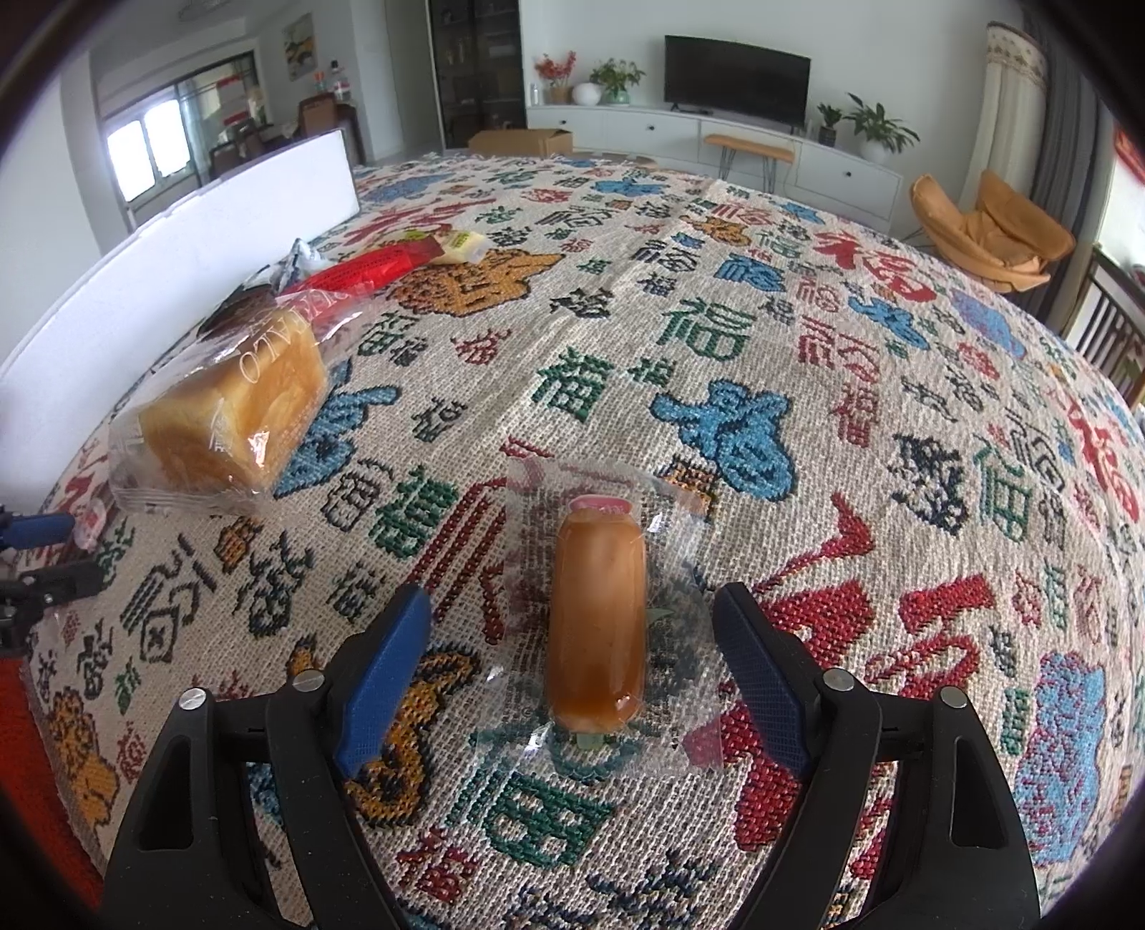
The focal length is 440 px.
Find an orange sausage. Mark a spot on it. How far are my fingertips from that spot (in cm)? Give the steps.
Where the fingertips would meet: pixel (570, 595), depth ≈ 12.9 cm
Orange sausage: pixel (594, 676), depth ≈ 9.1 cm
Forward = object depth − fingertip depth = 9.1 − 12.9 = -3.8 cm
Right of the fingertips ≈ 0.5 cm
Down from the fingertips ≈ 0.9 cm
Straight-line distance = √(forward² + right² + down²) = √((-3.8)² + 0.5² + 0.9²) = 3.9 cm
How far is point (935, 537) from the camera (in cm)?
12.2
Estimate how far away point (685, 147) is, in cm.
198.8
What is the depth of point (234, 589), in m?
0.12
